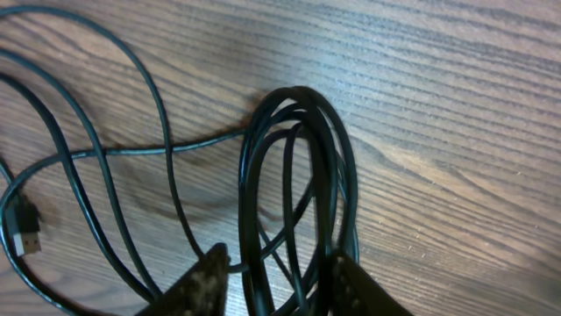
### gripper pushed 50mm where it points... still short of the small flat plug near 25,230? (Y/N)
Y

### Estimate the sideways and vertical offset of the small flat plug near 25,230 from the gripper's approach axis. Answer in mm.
left by 163, down by 48

